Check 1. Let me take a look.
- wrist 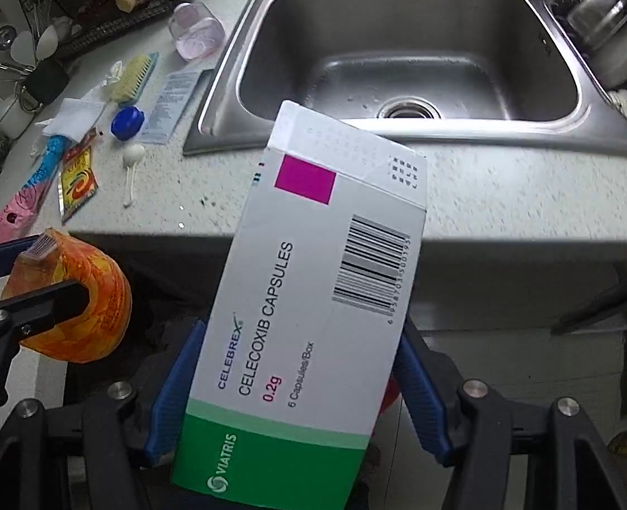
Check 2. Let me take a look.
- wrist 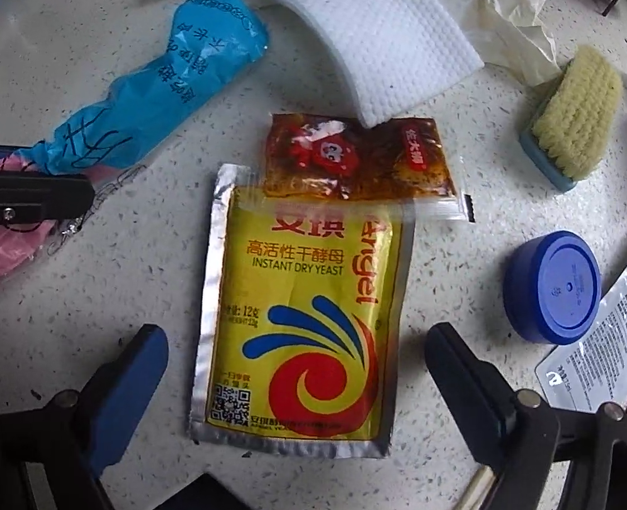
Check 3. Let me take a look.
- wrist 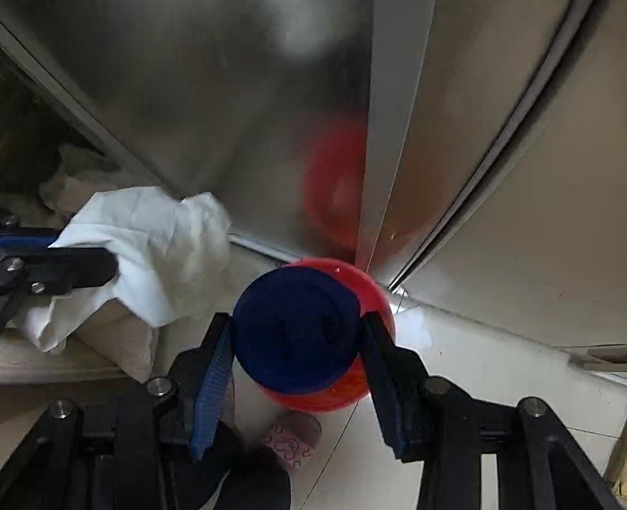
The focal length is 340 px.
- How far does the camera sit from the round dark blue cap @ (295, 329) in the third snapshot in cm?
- I'd say 11.1 cm.
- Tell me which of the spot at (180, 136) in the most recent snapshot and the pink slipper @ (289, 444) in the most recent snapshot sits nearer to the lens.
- The closer one is the spot at (180, 136) in the most recent snapshot.
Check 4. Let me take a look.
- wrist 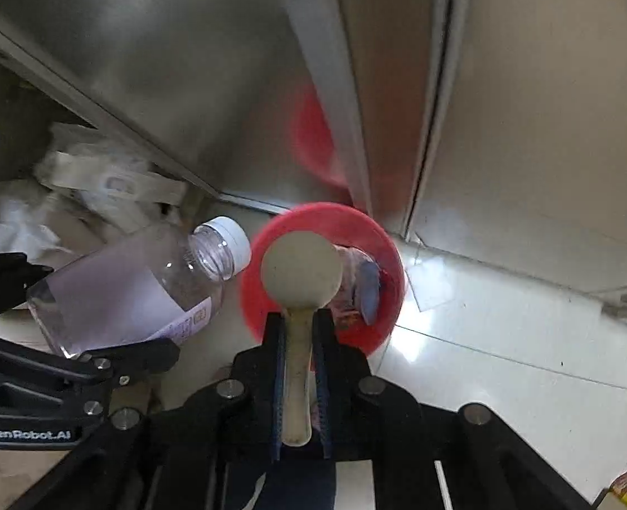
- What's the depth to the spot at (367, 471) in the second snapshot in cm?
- It's about 8.5 cm away.
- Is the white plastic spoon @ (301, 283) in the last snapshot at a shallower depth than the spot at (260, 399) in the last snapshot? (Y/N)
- N
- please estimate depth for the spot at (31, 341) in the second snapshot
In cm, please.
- I'd say 8.4 cm.
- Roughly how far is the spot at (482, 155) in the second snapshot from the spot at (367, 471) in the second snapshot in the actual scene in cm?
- Around 10.6 cm, point to point.
